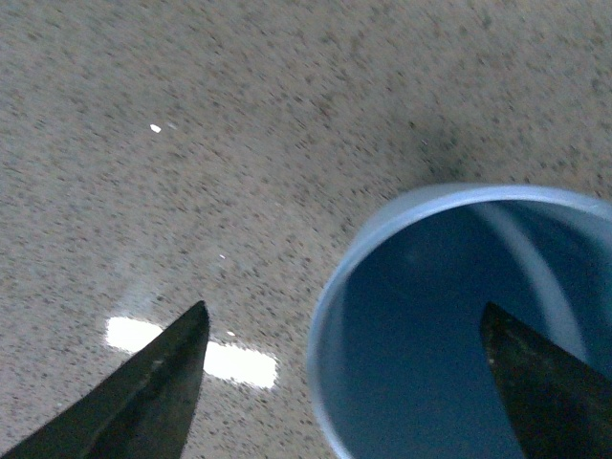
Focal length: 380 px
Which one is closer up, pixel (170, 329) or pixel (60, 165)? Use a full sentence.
Of pixel (170, 329) and pixel (60, 165), the one in front from the camera's view is pixel (170, 329).
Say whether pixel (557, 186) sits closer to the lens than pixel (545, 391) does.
no
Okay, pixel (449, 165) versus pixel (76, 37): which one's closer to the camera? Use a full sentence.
In the comparison between pixel (449, 165) and pixel (76, 37), the closer to the camera is pixel (449, 165).
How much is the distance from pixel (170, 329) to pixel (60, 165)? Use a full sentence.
The actual distance between pixel (170, 329) and pixel (60, 165) is close to 17.0 centimeters.
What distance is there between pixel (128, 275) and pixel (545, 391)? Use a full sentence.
Measured point to point, pixel (128, 275) and pixel (545, 391) are 19.5 centimeters apart.
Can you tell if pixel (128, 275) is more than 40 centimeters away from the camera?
no
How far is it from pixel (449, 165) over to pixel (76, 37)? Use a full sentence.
The segment joining pixel (449, 165) and pixel (76, 37) has a length of 19.9 centimeters.
